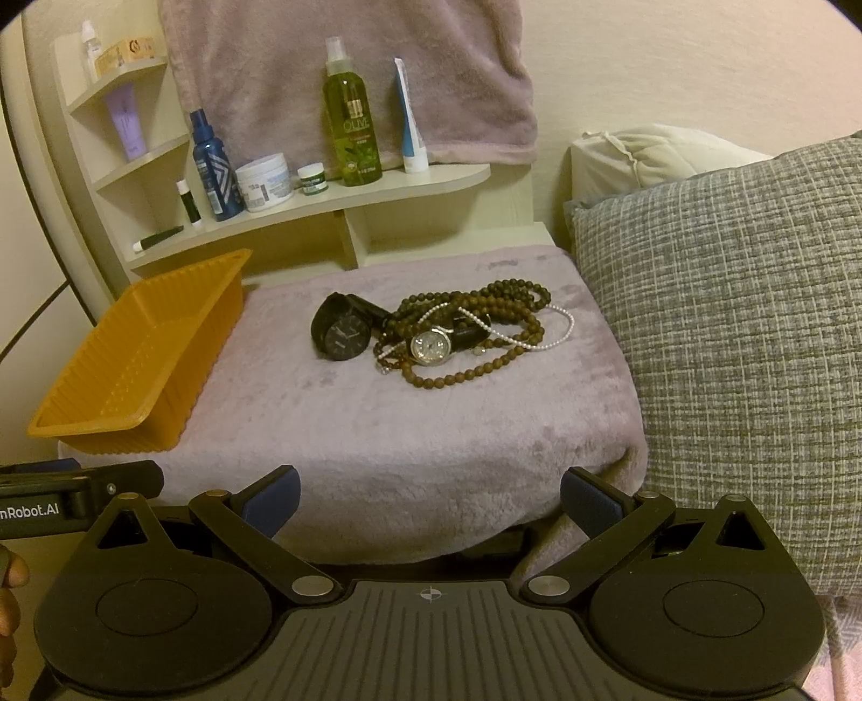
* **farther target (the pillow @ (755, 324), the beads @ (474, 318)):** The beads
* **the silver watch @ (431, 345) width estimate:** 1.2 in
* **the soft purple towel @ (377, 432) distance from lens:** 11.0 in
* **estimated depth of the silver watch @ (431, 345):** 12.4 in
